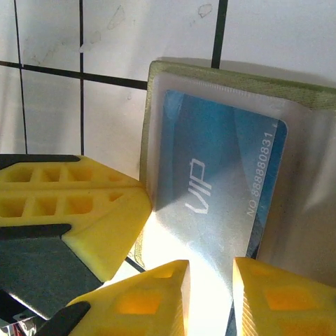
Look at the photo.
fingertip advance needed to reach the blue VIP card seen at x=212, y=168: 0.020 meters
